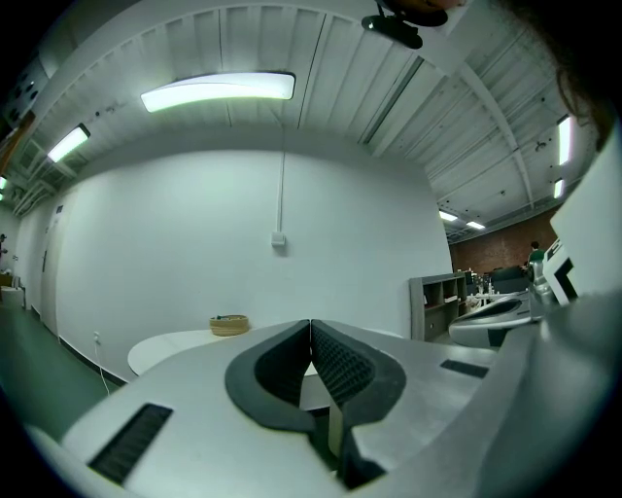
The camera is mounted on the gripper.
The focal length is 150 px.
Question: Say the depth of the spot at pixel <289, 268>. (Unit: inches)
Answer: 37.4 inches

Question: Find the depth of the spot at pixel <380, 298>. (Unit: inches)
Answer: 41.1 inches

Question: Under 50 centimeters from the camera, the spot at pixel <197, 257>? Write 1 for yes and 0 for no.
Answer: 0

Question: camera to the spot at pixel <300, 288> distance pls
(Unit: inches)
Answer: 36.9 inches

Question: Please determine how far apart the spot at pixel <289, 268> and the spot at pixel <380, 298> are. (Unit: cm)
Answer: 73.1 centimeters

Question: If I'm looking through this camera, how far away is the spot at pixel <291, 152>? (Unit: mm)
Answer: 1200 millimeters

